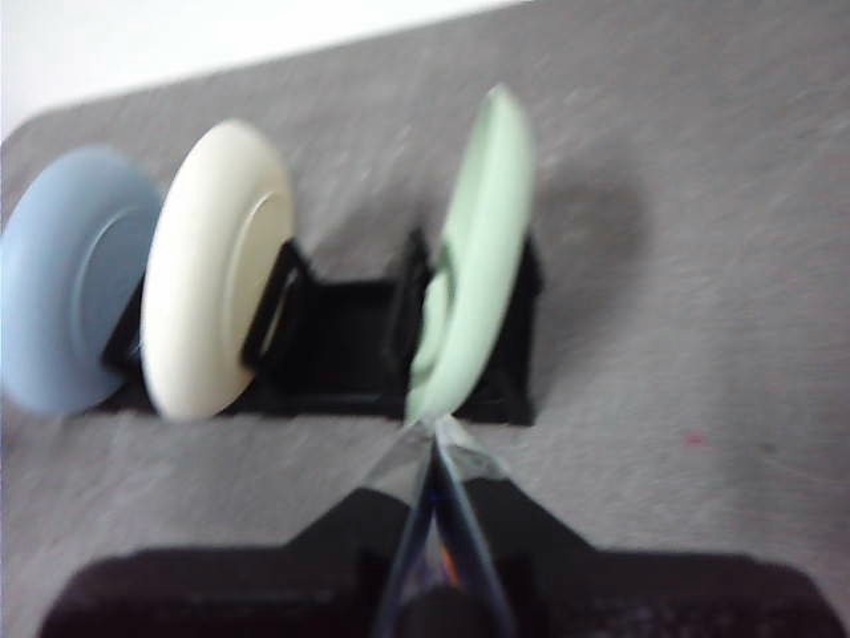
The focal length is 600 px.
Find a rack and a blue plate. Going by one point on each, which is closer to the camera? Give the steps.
Rack: pixel (345, 352), depth ≈ 45.7 cm
Blue plate: pixel (67, 293), depth ≈ 38.6 cm
Compare the depths: 38.6 < 45.7
Closer to the camera: blue plate
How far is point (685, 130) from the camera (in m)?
0.479
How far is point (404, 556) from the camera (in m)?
0.088
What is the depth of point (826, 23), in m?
0.496
